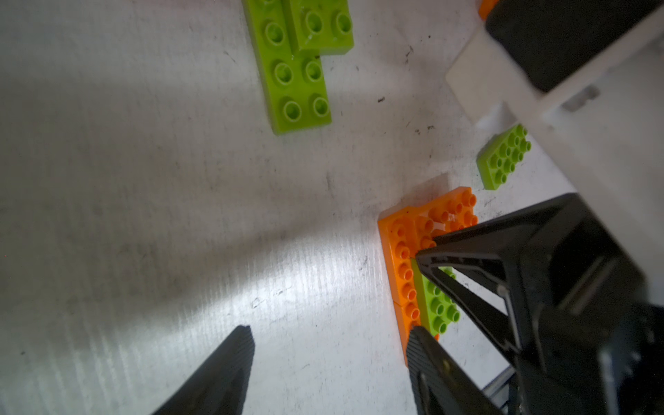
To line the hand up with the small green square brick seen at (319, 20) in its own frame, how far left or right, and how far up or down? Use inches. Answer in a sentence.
In gripper coordinates, pointing the fingers straight at the small green square brick seen at (319, 20) calls for a shift of 0.2 inches left and 4.4 inches up.
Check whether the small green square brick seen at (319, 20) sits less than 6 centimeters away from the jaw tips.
No
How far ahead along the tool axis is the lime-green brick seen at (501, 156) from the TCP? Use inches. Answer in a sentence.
Along the tool axis, the lime-green brick seen at (501, 156) sits beyond the tool tip by 5.7 inches.
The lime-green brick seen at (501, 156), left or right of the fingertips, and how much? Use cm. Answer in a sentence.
The side-to-side move that centers the gripper on the lime-green brick seen at (501, 156) is 15.6 centimeters right.
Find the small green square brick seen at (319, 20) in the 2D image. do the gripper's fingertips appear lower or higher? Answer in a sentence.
The gripper's fingertips are lower in the 2D image.
